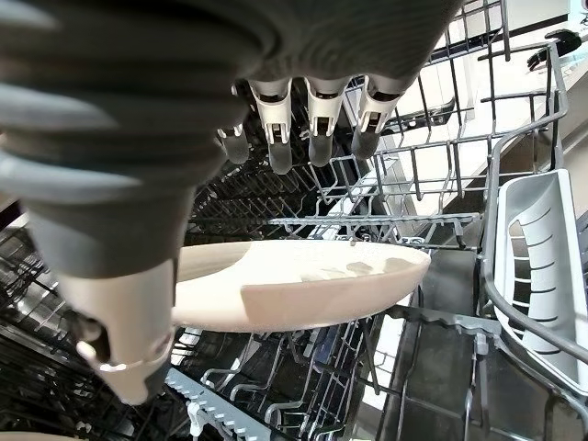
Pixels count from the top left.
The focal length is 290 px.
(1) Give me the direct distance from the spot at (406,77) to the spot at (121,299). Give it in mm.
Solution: ~107 millimetres
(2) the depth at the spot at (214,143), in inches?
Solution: ~2.5 inches
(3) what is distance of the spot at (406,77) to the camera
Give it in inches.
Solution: ~3.7 inches
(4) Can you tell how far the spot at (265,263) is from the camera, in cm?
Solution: ~32.1 centimetres
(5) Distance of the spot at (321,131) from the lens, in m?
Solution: ~0.170 metres
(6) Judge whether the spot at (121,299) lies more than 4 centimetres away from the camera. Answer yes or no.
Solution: Yes
